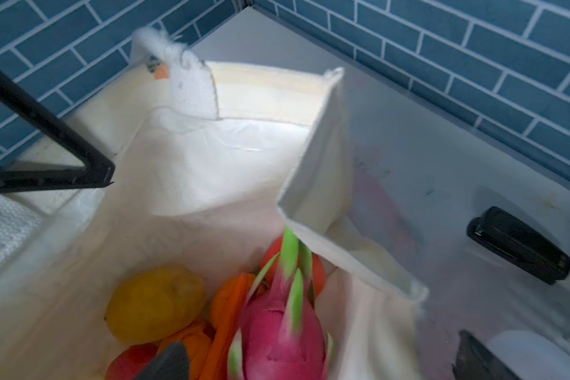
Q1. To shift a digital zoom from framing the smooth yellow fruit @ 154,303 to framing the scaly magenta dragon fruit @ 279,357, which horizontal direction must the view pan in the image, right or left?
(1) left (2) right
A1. 2

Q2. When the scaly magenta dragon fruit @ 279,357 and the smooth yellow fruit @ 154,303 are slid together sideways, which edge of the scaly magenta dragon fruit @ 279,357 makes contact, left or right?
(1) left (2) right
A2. 1

